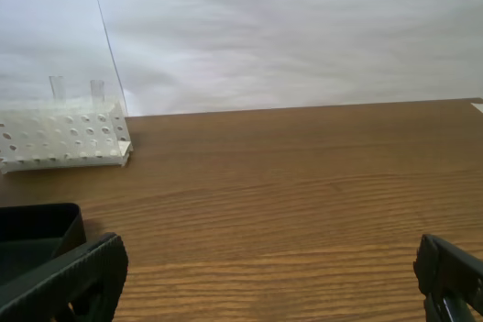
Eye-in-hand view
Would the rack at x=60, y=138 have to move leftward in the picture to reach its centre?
no
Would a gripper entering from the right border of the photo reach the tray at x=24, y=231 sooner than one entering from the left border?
no
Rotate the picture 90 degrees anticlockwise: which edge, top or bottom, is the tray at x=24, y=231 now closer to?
bottom
